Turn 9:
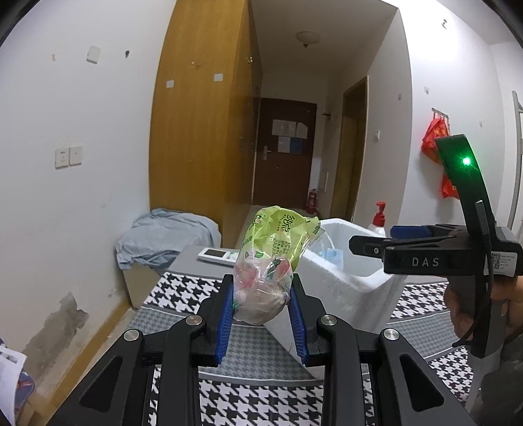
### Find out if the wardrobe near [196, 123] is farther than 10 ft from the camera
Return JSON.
{"result": false}

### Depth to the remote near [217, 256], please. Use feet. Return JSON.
{"result_ft": 1.7}

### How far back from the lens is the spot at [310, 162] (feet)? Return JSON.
{"result_ft": 12.6}

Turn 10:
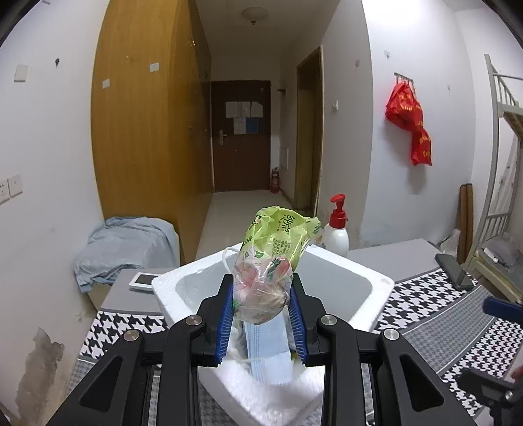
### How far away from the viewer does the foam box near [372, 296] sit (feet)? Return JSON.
{"result_ft": 0.5}

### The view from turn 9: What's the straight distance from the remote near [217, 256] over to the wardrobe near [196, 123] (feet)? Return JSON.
{"result_ft": 3.7}

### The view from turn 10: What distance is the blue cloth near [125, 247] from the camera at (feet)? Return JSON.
{"result_ft": 3.2}

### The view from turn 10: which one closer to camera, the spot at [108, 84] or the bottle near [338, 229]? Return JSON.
{"result": "bottle near [338, 229]"}

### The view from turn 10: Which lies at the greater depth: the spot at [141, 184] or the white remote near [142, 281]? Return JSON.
{"result": "spot at [141, 184]"}

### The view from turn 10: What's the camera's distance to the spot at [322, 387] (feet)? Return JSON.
{"result_ft": 0.3}

